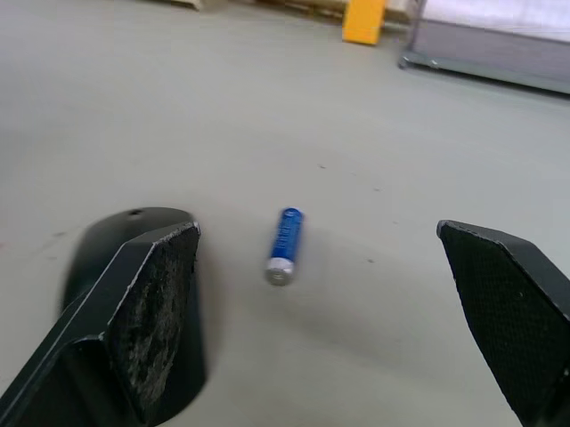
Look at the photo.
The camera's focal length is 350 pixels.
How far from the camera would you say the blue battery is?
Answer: 17.6 cm.
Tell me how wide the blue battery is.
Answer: 1.3 cm.
